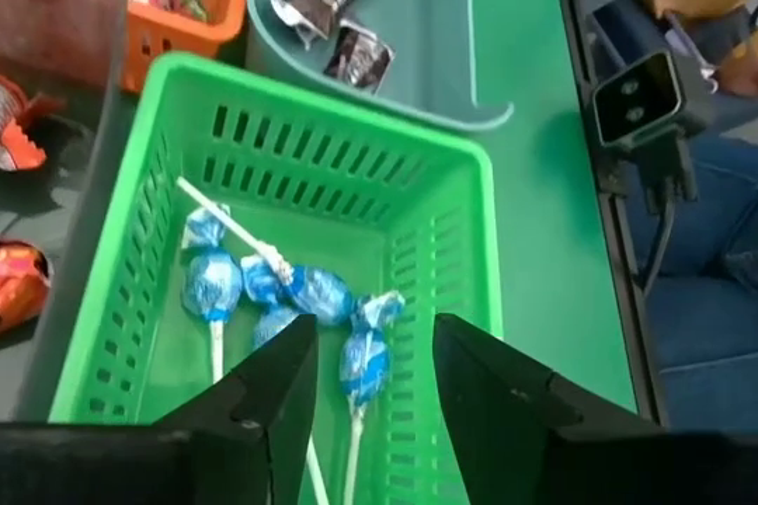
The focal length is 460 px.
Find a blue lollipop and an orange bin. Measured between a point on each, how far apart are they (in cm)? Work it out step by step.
Blue lollipop: pixel (212, 285), depth ~ 15.1 cm
Orange bin: pixel (163, 30), depth ~ 13.4 cm
Gap in the image plane ~ 7.7 cm
Depth gap = 15.1 - 13.4 = 1.7 cm
Total distance = sqrt(gap in the image plane**2 + depth gap**2) = sqrt(7.7**2 + 1.7**2) = 7.9 cm
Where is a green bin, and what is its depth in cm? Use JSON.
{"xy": [357, 188], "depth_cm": 17.4}
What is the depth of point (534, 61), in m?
0.28
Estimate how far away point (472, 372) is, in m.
0.08
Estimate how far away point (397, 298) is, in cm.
17.0
